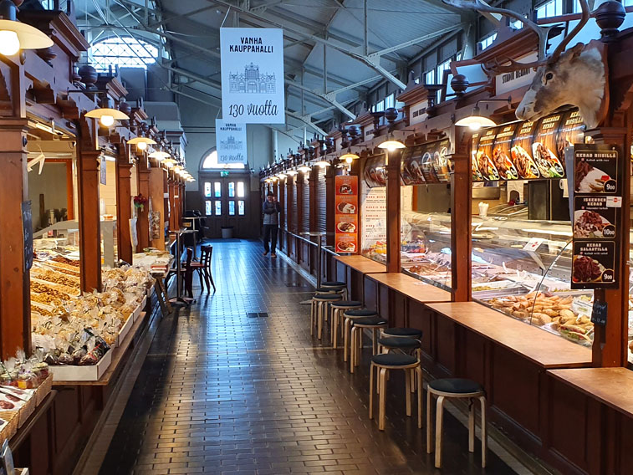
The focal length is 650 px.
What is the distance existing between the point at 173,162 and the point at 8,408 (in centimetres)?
1254

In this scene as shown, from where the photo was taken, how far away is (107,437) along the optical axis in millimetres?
5349

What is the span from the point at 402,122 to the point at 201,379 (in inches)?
153

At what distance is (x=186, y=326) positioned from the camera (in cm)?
986

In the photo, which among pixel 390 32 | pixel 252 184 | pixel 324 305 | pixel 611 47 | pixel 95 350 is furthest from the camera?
pixel 252 184

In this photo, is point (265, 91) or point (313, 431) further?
point (265, 91)

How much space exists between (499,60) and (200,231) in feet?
61.9

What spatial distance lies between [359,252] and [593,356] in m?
6.90

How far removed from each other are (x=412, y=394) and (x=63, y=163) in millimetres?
9989

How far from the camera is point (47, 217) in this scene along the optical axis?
1381cm

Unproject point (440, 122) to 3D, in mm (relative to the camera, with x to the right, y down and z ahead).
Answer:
(1251, -1161, 6574)

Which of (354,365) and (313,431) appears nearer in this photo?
(313,431)

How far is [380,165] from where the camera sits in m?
9.67

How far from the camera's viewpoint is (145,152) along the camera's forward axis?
11.8 metres

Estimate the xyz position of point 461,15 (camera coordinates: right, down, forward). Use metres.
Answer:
(2.78, -4.26, 12.50)

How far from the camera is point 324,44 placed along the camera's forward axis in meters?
14.2

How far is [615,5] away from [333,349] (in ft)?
18.1

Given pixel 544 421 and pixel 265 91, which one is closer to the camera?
pixel 544 421

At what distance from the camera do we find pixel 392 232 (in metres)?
8.68

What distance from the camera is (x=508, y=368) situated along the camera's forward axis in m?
5.23

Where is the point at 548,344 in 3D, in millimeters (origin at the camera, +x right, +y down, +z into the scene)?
(1622, 749, 4529)

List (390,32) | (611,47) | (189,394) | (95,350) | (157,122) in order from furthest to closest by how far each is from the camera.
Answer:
(157,122) > (390,32) > (189,394) > (95,350) > (611,47)

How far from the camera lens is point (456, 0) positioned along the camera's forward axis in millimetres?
3823
